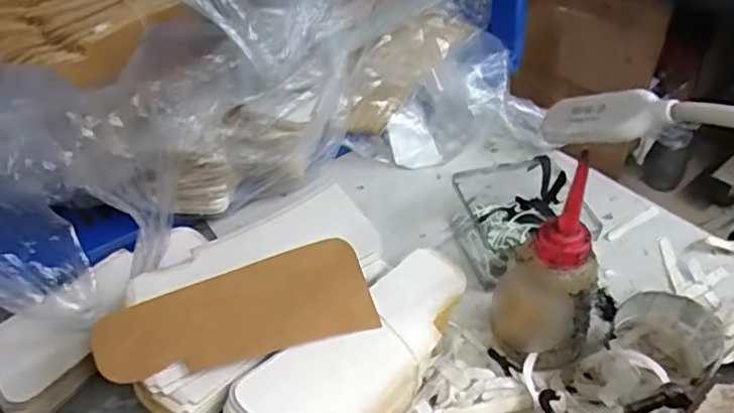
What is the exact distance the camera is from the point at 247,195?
1.788 ft

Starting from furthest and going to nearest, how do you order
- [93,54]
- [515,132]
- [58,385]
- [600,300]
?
[515,132] → [93,54] → [600,300] → [58,385]

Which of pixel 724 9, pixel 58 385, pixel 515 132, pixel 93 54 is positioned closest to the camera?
pixel 58 385

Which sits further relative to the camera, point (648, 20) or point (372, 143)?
point (648, 20)

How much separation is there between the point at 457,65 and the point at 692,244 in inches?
10.70

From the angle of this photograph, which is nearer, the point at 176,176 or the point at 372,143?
the point at 176,176

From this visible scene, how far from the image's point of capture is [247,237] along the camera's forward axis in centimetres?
44.7

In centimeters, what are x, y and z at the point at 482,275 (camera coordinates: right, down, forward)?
(9.5, 5.7, 49.0)

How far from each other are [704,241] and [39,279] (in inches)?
20.99

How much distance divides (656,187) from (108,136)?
68.24 inches

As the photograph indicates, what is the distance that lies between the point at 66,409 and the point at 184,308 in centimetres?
12.5

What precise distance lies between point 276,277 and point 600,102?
0.760 ft

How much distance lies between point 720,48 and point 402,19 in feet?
4.39

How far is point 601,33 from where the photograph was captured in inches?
60.47

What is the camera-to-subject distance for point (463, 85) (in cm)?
60.2

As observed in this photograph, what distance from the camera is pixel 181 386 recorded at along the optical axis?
1.187 feet

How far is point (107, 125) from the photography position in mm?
380

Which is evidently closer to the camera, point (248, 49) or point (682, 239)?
point (248, 49)

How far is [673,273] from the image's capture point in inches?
19.81

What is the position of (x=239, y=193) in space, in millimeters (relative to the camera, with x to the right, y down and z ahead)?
(-115, -11, 538)

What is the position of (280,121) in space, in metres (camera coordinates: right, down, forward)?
(-0.073, -0.072, 0.508)

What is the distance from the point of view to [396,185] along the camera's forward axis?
1.973 feet

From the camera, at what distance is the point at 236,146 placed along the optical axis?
499 millimetres
